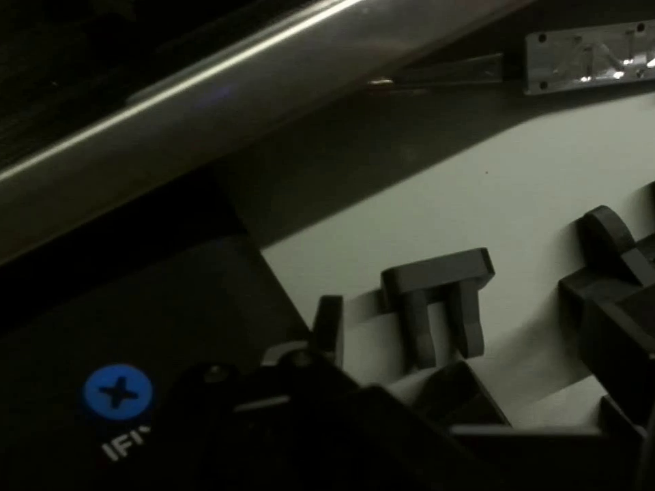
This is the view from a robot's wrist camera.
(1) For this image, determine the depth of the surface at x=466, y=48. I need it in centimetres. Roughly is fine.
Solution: The surface at x=466, y=48 sits about 17 cm away.
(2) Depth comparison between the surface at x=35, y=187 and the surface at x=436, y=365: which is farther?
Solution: The surface at x=436, y=365 lies farther out.
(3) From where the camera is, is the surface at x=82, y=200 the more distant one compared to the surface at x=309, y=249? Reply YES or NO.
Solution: NO.
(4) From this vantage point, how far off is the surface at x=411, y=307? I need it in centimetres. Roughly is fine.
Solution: Estimated at 19 cm.
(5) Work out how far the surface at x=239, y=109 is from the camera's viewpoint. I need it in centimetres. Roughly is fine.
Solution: 11 cm.
